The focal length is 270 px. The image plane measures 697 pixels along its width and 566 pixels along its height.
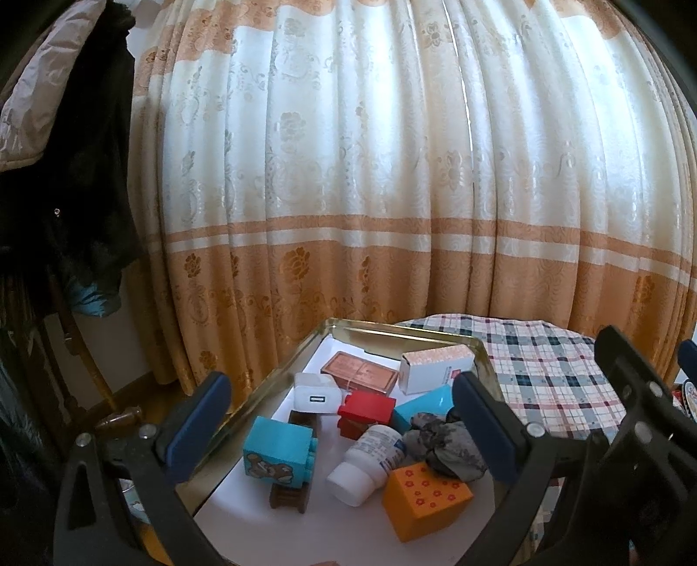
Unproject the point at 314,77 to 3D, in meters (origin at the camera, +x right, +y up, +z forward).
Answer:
(-0.067, 0.569, 0.509)

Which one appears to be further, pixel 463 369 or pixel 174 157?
pixel 174 157

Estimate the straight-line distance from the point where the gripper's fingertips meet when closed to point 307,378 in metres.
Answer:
0.110

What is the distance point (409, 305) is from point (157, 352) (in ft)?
3.614

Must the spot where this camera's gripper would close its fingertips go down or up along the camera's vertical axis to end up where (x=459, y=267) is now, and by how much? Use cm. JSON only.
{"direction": "up", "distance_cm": 9.5}

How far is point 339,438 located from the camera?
0.658 ft

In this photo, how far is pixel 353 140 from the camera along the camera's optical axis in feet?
1.515

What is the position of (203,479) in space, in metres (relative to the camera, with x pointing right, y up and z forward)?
(-0.092, -0.121, 0.130)

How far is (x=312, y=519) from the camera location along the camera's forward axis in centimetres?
12.5

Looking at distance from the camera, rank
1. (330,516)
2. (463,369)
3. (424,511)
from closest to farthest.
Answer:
1. (424,511)
2. (330,516)
3. (463,369)

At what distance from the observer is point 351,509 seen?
0.438ft

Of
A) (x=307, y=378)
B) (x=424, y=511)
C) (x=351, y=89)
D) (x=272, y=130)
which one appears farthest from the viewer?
(x=272, y=130)

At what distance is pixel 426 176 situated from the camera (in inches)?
17.75

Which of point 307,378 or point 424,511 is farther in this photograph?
point 307,378

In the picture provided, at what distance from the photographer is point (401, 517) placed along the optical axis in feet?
0.362

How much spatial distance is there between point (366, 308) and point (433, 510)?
1.572 ft

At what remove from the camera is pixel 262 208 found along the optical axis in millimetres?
633

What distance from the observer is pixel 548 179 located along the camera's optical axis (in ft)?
1.153

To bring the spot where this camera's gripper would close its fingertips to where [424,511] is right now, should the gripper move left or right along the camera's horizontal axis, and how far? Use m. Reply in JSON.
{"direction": "right", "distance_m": 0.044}

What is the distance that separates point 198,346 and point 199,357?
4.5 centimetres

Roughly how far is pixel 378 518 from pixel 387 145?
0.623 metres

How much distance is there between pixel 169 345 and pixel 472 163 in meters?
1.163

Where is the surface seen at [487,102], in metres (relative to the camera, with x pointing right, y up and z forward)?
(0.285, 0.379, 0.354)

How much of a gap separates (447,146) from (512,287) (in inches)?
11.93

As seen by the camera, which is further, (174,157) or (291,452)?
(174,157)

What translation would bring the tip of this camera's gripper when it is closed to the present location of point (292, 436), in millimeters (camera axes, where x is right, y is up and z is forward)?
(-30, -50, 16)

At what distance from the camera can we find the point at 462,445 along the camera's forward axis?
4.89 inches
